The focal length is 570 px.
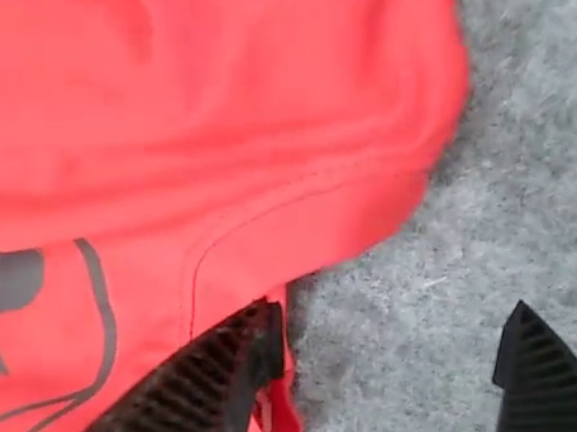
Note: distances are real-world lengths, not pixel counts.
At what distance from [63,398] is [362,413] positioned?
0.329ft

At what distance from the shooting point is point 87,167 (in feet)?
0.511

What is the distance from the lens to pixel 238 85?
145 mm

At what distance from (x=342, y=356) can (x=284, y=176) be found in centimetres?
7.5

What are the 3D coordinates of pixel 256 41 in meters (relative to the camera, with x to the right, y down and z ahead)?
(-0.008, -0.042, 0.142)

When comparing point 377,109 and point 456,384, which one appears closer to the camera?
point 377,109

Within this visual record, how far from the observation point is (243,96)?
0.146 m

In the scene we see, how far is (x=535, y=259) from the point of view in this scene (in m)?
0.169

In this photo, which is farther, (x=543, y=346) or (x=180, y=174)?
(x=180, y=174)

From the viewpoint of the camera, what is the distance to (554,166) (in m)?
0.157

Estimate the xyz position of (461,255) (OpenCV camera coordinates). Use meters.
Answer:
(0.052, 0.012, 0.172)

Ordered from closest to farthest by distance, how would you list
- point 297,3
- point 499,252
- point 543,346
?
point 543,346
point 297,3
point 499,252

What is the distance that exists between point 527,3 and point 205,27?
0.258 ft

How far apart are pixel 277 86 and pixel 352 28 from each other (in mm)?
23

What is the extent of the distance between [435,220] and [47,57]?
4.47 inches

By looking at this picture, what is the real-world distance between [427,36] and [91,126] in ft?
0.291

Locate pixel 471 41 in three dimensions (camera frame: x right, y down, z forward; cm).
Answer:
(4.6, -4.4, 14.5)

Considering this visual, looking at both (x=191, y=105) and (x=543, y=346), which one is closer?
(x=543, y=346)

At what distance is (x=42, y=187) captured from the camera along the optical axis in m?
0.158

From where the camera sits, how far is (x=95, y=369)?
184 mm

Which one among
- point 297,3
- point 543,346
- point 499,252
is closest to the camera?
point 543,346

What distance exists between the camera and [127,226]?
161mm

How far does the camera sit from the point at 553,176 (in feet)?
0.518
